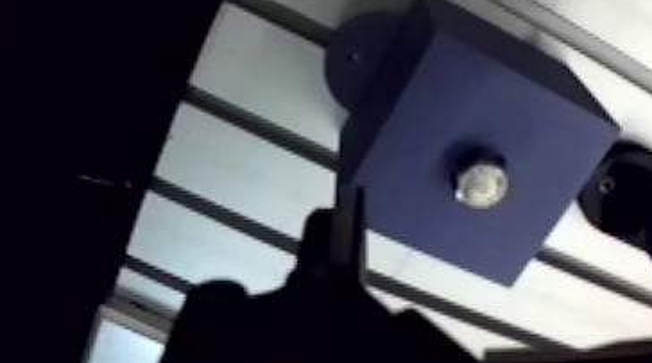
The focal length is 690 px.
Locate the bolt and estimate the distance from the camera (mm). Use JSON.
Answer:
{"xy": [480, 179], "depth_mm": 227}

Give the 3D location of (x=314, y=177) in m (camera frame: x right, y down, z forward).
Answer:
(-0.005, -0.002, 0.315)

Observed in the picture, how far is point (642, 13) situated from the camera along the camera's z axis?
0.268 meters

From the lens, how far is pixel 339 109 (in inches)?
11.79

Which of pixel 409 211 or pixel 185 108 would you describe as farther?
pixel 185 108

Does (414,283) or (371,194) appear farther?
(414,283)

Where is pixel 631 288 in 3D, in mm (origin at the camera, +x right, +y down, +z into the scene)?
(164, 61, 345)

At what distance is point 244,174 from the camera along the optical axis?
31.6cm

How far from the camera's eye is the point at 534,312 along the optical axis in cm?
34.6

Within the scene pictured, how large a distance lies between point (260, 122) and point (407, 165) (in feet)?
0.328

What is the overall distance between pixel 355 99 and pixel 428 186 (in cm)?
6.5

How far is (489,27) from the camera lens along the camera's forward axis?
0.860 ft

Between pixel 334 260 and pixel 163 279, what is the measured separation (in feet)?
0.768

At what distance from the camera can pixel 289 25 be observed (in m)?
0.287

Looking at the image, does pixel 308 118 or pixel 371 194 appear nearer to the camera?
pixel 371 194

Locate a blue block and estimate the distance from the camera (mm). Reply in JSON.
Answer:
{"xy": [414, 109], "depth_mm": 221}

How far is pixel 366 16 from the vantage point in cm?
27.2

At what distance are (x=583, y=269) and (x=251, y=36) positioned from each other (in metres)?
0.205

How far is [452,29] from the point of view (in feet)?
0.725
